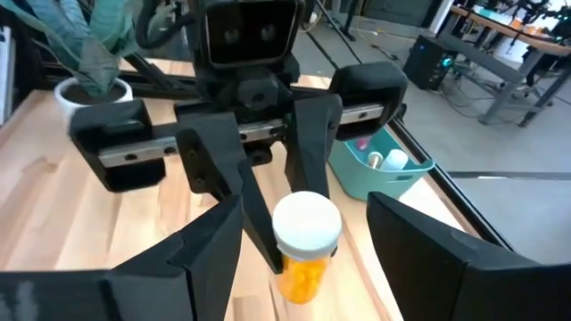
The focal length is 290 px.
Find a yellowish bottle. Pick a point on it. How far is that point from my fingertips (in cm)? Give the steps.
Where the fingertips would meet: at (312, 207), depth ≈ 10.9 cm
Yellowish bottle: at (306, 218), depth ≈ 10.6 cm
Forward = object depth - fingertip depth = 10.6 - 10.9 = -0.3 cm
Right of the fingertips ≈ -0.2 cm
Down from the fingertips ≈ 0.4 cm
Total distance = √(forward² + right² + down²) = √((-0.3)² + (-0.2)² + 0.4²) = 0.5 cm
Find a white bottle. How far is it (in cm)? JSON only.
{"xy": [395, 160], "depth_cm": 47.3}
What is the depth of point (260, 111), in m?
0.170
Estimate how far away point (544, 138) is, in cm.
288.3
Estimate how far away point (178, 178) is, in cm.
42.1
